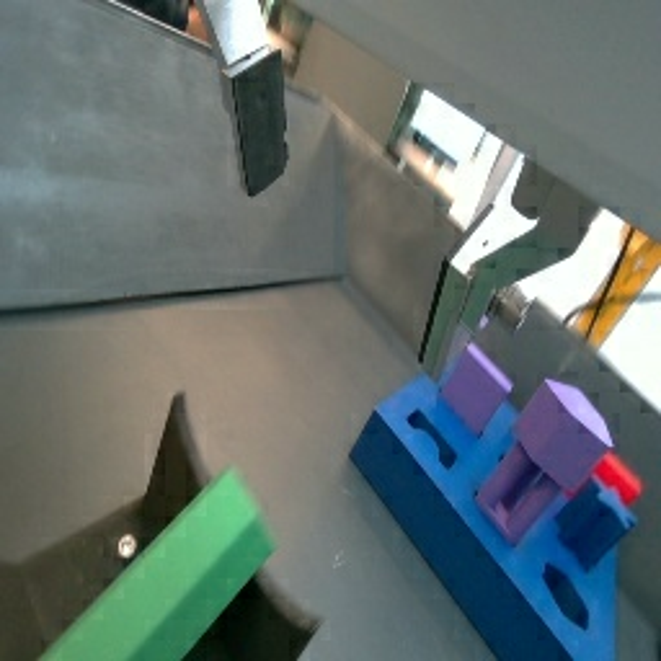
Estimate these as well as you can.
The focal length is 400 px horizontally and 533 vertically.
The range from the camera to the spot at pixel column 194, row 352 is 37cm.
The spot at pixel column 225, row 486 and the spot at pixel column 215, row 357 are 21cm apart.
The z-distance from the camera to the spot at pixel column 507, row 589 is 31cm.
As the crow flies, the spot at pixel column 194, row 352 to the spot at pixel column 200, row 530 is 21cm.
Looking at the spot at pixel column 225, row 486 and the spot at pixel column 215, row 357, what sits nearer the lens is the spot at pixel column 225, row 486.
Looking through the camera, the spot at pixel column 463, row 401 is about 42cm away.
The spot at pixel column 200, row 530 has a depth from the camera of 18cm.
